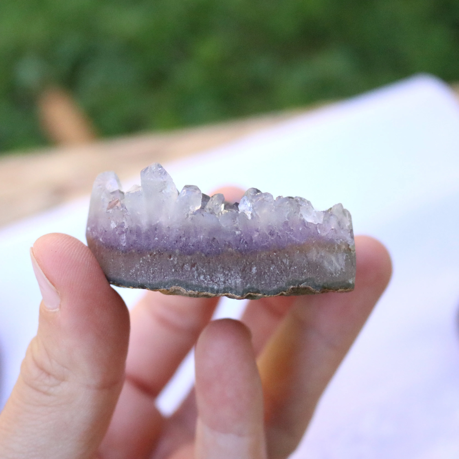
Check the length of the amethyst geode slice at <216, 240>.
about 64 mm
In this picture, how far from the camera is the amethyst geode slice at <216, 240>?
about 182 mm
